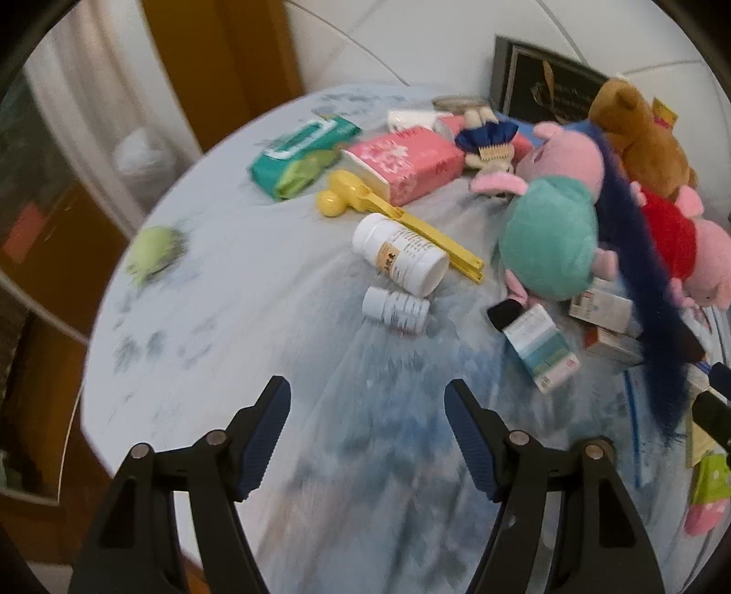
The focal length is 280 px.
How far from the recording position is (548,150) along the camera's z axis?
18.5 centimetres

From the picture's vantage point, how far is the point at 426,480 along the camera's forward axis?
0.17 metres

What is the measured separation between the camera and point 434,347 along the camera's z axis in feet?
0.71

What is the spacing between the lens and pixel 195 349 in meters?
0.24

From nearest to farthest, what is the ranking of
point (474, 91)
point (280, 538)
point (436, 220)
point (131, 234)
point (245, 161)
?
point (280, 538) < point (436, 220) < point (245, 161) < point (474, 91) < point (131, 234)

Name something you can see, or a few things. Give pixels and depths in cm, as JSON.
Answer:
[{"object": "small white pill bottle", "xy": [395, 307], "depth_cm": 21.2}, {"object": "pink tissue pack", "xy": [407, 160], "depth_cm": 26.1}, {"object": "bigger white bottle", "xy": [402, 254], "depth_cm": 21.2}, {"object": "teal pig", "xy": [548, 238], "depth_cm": 17.4}, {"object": "small green toy", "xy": [153, 249], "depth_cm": 26.9}, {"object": "yellow clip", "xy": [402, 220], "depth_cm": 23.1}]

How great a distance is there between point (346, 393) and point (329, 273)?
0.365ft

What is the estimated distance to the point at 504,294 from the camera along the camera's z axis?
229 millimetres

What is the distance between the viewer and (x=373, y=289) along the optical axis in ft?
0.72

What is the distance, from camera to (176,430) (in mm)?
199

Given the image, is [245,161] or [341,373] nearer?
[341,373]

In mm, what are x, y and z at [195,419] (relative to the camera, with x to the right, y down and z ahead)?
(-150, 97, 203)

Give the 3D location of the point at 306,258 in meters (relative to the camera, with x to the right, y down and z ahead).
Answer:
(-0.057, -0.050, 0.269)

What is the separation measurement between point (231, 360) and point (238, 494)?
19.0 cm

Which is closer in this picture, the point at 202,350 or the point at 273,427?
the point at 273,427

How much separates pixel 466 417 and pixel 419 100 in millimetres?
596

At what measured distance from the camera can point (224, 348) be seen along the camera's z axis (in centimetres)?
23.3

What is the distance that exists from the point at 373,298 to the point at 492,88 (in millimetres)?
516
